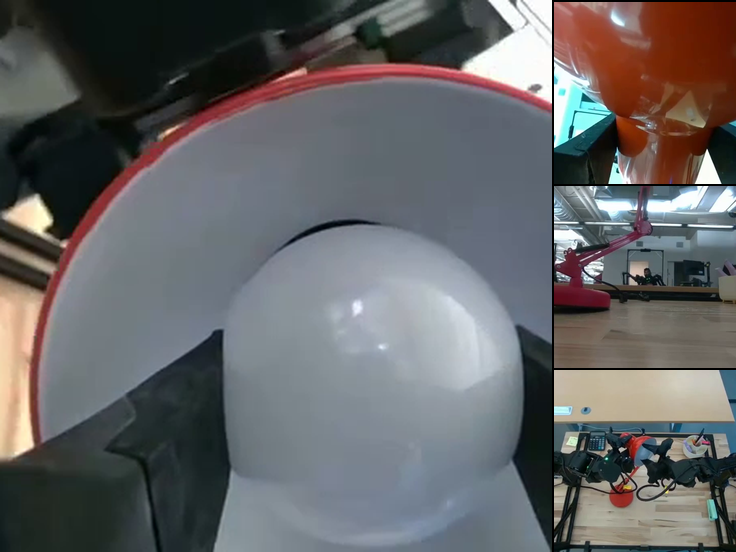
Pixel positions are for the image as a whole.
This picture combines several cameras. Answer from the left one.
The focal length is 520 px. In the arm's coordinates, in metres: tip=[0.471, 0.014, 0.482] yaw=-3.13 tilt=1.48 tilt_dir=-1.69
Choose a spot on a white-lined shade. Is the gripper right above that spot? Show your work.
White-lined shade: pixel (365, 185)
Spot straight below the gripper: (366, 352)
Offset right in the image ~ -0.029 m
Offset up in the image ~ 0.006 m
Image right, in the arm's axes = (cos(yaw), sin(yaw)) = (cos(-3.13), sin(-3.13)) = (-1.000, -0.012)
Image up, in the arm's axes = (-sin(yaw), cos(yaw)) = (0.012, -1.000)
Move = offset right * image right + offset up * image up = -0.029 * (-1.000, -0.012) + 0.006 * (0.012, -1.000) = (0.029, -0.006) m
Goal = tip + move = (0.471, 0.014) + (0.029, -0.006) = (0.500, 0.008) m
Length of the move = sqrt(0.029**2 + (-0.006)**2) = 0.030 m
Lined up (within 0.02 m)? 0.030 >= 0.02, so no
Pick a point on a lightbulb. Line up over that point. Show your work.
Lightbulb: pixel (370, 374)
Spot straight below the gripper: (366, 352)
Offset right in the image ~ -0.016 m
Offset up in the image ~ -0.028 m
Image right, in the arm's axes = (cos(yaw), sin(yaw)) = (cos(-3.13), sin(-3.13)) = (-1.000, -0.012)
Image up, in the arm's axes = (-sin(yaw), cos(yaw)) = (0.012, -1.000)
Move = offset right * image right + offset up * image up = -0.016 * (-1.000, -0.012) + (-0.028) * (0.012, -1.000) = (0.016, 0.028) m
Goal = tip + move = (0.471, 0.014) + (0.016, 0.028) = (0.487, 0.042) m
Length of the move = sqrt(0.016**2 + 0.028**2) = 0.032 m
Already lined up (within 0.02 m)? 0.032 >= 0.02, so no
